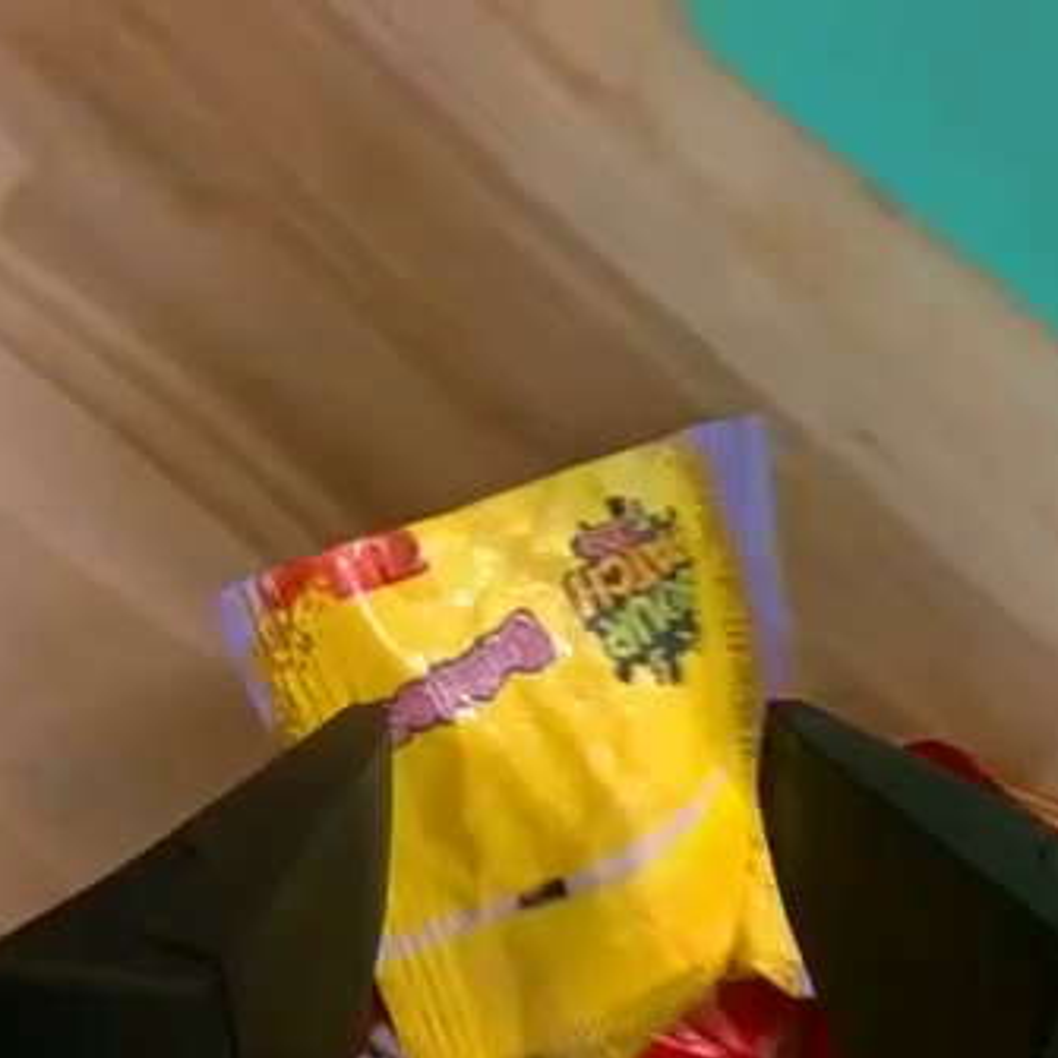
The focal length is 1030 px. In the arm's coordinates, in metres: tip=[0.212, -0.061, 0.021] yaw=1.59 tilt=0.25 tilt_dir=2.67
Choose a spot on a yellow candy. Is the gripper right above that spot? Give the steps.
Yellow candy: pixel (538, 759)
Spot straight below the gripper: (569, 709)
Gap right in the image ≈ -0.003 m
Gap up in the image ≈ -0.006 m
Image right, in the arm's axes = (cos(yaw), sin(yaw)) = (cos(1.59), sin(1.59)) = (-0.019, 1.000)
Image up, in the arm's axes = (-sin(yaw), cos(yaw)) = (-1.000, -0.019)
Move = gap right × image right + gap up × image up = -0.003 × (-0.019, 1.000) + (-0.006) × (-1.000, -0.019) = (0.006, -0.003) m
Goal = tip + move = (0.212, -0.061) + (0.006, -0.003) = (0.218, -0.064) m
Distance to move = √(0.006² + (-0.003)²) = 0.007 m
Lined up (within 0.02 m)? 0.007 < 0.02, so yes
